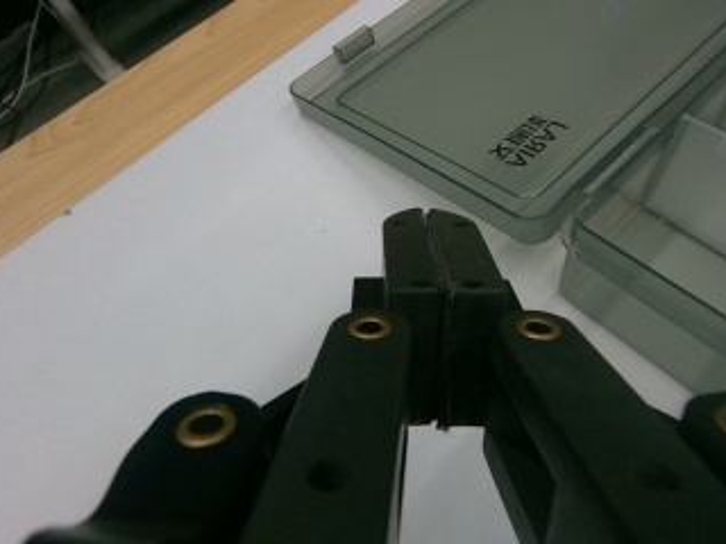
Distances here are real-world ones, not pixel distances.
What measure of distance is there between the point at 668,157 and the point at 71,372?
209 millimetres

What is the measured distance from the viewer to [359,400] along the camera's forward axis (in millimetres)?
64

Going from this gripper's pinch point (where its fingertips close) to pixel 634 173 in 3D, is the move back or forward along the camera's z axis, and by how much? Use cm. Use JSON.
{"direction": "forward", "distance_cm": 3.4}

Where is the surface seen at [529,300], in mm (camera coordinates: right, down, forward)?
(55, 9, 158)

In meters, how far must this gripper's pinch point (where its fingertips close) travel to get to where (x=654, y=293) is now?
0.059

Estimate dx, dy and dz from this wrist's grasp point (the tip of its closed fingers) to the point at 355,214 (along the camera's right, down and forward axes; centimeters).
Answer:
(-1.4, -1.8, 8.3)

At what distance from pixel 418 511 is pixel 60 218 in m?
0.189

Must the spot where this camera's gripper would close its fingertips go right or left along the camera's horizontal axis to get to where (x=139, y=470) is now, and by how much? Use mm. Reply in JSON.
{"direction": "left", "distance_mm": 36}

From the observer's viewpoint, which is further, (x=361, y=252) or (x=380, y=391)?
(x=361, y=252)

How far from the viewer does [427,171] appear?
0.177 metres

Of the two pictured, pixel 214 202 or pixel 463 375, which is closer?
pixel 463 375

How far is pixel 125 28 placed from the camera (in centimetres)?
155.6

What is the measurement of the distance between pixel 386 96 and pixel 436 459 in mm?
150

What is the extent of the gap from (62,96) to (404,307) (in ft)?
5.465

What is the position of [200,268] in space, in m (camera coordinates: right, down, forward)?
(-0.061, -0.001, 0.191)

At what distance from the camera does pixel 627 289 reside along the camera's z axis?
118 millimetres

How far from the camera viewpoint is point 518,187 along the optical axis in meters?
0.168

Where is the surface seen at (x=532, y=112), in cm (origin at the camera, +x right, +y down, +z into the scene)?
(6.8, -6.4, 19.4)

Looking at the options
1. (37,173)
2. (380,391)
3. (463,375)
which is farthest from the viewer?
(37,173)

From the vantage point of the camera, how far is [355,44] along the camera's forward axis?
22.6cm

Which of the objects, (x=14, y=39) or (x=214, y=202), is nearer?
(x=214, y=202)

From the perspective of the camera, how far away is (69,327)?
0.188m

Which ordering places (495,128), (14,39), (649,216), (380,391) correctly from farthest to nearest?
(14,39) → (495,128) → (649,216) → (380,391)

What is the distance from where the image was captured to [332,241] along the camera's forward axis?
185 mm

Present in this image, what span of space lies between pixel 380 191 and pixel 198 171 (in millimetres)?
82

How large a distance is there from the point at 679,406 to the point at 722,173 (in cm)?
6.7

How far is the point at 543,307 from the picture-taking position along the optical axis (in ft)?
0.511
